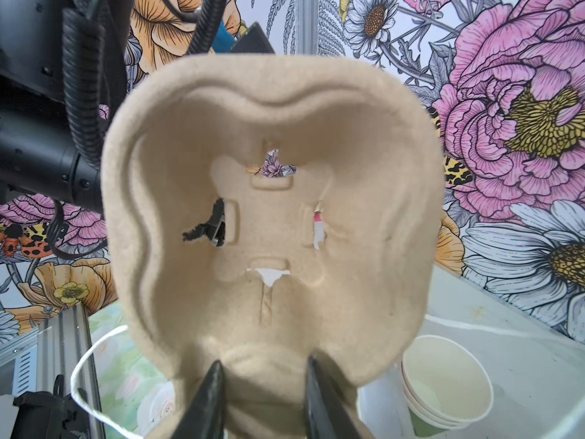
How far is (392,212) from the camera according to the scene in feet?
0.27

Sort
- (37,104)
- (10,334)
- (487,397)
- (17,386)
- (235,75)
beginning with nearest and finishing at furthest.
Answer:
1. (235,75)
2. (37,104)
3. (487,397)
4. (17,386)
5. (10,334)

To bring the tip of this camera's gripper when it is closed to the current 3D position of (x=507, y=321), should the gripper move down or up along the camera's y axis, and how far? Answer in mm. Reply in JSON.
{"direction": "down", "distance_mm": 126}

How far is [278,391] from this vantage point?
3.36 inches

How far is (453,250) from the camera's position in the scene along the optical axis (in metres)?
0.60

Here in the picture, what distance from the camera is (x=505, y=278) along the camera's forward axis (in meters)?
0.54

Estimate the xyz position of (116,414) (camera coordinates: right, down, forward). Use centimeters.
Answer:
(-30.3, 31.2, 37.3)

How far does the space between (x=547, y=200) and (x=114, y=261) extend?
0.60 m

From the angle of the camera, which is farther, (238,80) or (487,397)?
(487,397)

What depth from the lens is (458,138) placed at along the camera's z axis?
0.51 m

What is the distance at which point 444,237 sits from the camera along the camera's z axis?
0.60 m

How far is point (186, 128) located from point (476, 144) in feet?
1.83

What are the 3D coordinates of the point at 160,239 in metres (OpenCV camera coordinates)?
(-0.044, 0.006, 0.077)

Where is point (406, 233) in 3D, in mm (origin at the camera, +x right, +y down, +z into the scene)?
(35, 4, 82)

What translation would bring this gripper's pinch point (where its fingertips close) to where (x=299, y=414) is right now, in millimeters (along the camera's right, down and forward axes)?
(14, 12, -3)

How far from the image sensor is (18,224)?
0.41m

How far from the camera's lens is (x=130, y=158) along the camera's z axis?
0.228 feet

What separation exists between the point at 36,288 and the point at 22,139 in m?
0.56

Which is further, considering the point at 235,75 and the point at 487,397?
the point at 487,397

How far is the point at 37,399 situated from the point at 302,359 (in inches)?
15.51

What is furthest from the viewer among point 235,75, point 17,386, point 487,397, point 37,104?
point 17,386

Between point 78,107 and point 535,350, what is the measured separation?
67.2cm

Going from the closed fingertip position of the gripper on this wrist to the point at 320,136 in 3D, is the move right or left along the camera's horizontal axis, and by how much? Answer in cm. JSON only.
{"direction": "right", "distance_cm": 2.1}

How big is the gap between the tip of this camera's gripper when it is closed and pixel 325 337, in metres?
0.03

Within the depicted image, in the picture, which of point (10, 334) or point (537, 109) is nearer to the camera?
point (537, 109)

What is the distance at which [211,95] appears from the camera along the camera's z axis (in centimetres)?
7.1

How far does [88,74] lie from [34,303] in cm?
66.9
